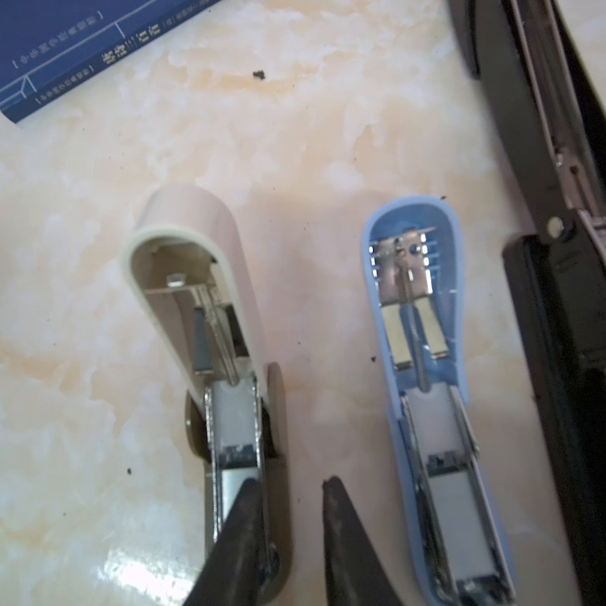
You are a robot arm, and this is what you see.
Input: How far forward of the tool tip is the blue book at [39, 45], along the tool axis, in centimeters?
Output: around 14.2cm
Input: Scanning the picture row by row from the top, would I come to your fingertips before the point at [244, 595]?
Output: yes
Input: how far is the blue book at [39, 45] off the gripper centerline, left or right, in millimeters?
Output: left 121mm
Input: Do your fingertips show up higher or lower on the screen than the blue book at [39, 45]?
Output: lower
